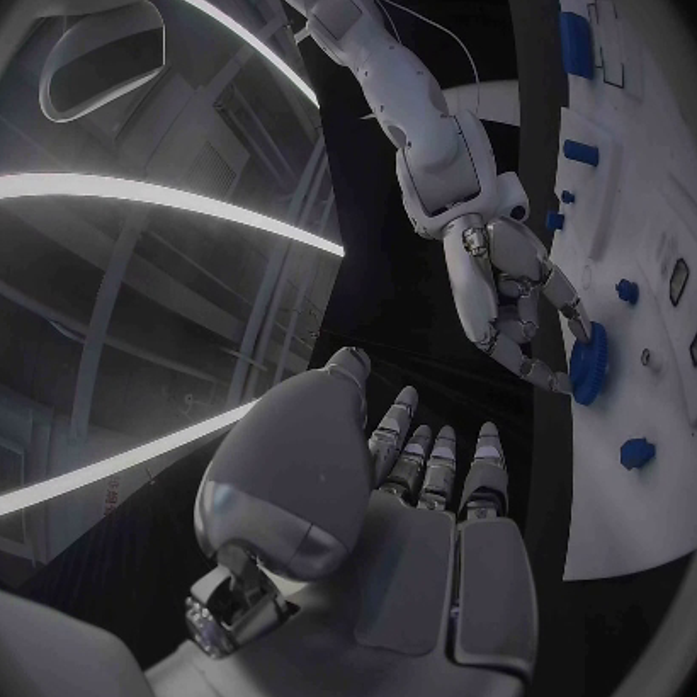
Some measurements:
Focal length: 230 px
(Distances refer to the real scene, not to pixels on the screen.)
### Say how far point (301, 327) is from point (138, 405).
2107mm.

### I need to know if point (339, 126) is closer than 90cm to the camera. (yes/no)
No.

